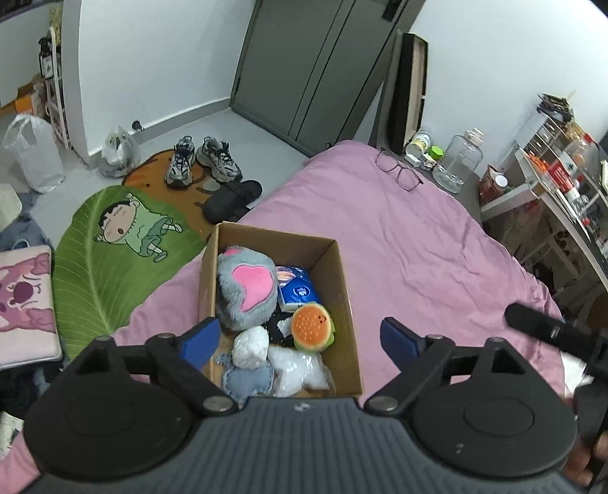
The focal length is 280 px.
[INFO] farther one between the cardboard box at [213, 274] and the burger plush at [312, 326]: The burger plush.
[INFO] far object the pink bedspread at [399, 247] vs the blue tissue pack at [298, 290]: The pink bedspread.
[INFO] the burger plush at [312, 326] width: 0.052 m.
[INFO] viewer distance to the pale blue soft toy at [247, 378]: 0.299 m.
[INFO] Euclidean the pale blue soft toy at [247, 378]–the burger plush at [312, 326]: 0.098 m.
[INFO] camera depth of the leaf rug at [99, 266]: 0.758 m.
